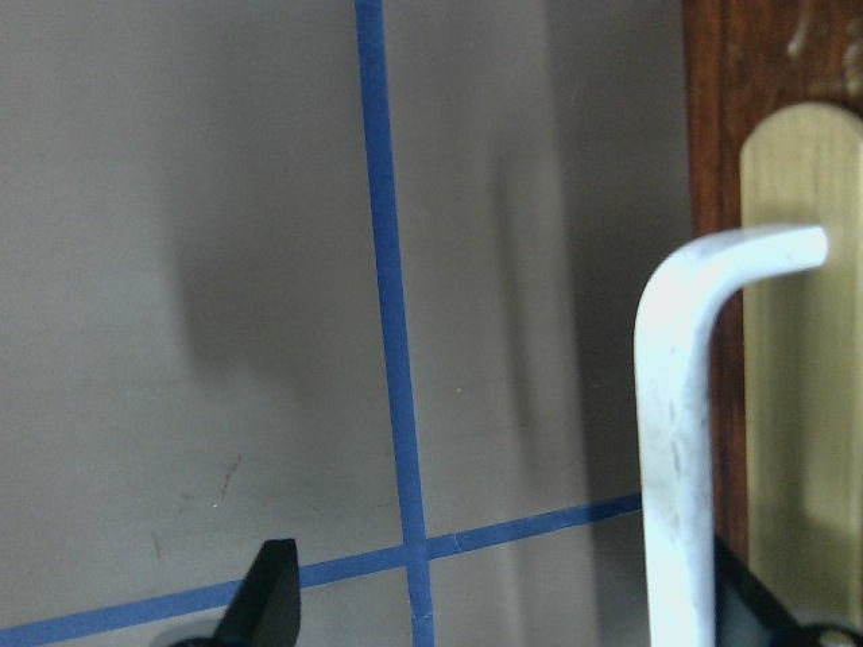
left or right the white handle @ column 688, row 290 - right
